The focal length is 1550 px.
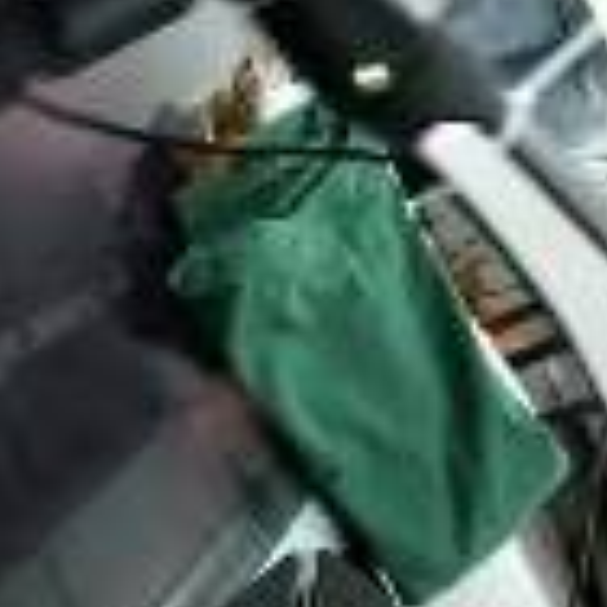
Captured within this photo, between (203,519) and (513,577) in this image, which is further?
(513,577)

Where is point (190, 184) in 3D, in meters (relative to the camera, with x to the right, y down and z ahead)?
(-0.071, -0.075, 0.982)

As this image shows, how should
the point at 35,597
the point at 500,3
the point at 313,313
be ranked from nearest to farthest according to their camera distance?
the point at 35,597 → the point at 313,313 → the point at 500,3

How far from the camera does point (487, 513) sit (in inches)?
41.27

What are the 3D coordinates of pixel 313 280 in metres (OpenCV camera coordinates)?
(0.006, -0.014, 0.984)

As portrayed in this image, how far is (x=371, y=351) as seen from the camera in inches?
40.09

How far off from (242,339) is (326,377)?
7.7cm

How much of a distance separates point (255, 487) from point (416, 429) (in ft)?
0.485

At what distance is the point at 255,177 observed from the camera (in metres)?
0.975

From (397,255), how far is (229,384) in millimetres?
172

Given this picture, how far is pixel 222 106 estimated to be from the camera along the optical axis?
103.4 cm

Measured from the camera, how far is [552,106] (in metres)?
2.432

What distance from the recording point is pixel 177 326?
0.915 metres

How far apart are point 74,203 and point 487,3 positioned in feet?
5.523

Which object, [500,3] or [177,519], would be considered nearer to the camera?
[177,519]

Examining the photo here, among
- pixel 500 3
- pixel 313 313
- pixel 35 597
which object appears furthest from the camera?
pixel 500 3

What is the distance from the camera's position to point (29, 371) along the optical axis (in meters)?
0.756

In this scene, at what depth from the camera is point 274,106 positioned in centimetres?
106.6

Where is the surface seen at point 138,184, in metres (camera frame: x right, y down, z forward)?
(-0.099, -0.072, 0.937)

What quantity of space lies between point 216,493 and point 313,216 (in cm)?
20.2

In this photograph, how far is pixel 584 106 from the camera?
7.905ft

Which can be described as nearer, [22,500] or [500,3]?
[22,500]

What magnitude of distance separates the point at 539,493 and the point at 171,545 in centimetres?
34.0
